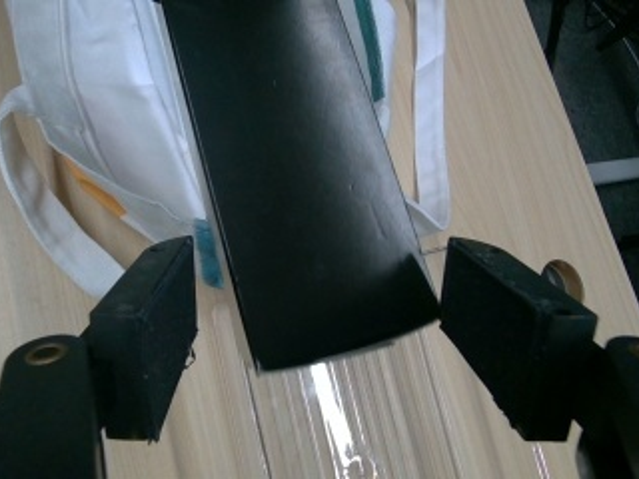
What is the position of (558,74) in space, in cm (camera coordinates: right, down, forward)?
(77.4, -53.8, 147.6)

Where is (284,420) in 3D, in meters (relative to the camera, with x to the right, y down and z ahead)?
(-0.023, 0.115, 0.275)

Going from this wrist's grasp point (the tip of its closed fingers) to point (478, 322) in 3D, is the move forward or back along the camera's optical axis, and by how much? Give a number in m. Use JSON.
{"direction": "back", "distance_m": 0.025}

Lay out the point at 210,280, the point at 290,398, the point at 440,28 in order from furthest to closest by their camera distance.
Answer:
the point at 440,28 > the point at 290,398 > the point at 210,280

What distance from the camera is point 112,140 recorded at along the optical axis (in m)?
0.244

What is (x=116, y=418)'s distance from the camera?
0.069 m

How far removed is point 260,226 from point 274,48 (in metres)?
0.049

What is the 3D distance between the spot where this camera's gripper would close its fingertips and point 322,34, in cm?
6.1

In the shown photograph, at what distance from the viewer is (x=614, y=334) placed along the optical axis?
0.403 metres

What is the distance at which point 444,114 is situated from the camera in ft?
1.266

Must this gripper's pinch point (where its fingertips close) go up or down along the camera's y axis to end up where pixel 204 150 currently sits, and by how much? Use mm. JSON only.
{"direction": "up", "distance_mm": 27}

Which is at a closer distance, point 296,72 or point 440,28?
point 296,72

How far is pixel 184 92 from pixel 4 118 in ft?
0.513

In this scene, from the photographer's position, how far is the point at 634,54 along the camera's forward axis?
165.1cm

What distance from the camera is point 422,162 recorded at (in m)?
0.362

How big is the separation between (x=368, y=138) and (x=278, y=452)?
0.746ft

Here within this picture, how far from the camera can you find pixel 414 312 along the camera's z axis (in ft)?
0.327

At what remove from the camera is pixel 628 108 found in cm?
157.0

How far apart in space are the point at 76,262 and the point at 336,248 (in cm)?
18.5

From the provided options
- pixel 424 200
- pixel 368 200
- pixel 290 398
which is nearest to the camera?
pixel 368 200

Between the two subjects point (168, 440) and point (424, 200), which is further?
point (424, 200)

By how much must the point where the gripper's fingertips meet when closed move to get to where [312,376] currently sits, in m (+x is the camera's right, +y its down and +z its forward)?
(-0.004, 0.084, 0.175)

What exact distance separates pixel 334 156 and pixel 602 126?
1.701 meters

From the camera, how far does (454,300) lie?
9.6 centimetres

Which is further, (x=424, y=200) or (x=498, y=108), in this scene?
(x=498, y=108)

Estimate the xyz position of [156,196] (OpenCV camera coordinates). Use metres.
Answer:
(-0.092, -0.024, 0.238)

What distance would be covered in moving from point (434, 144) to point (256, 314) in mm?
314
